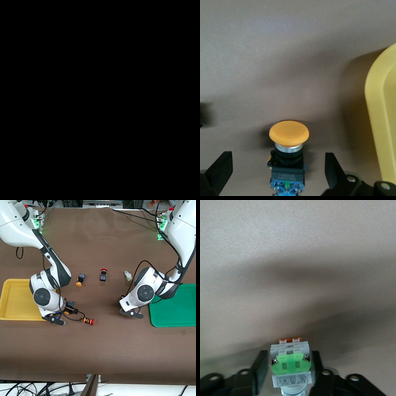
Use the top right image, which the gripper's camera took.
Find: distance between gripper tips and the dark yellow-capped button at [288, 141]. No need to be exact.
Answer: 4 centimeters
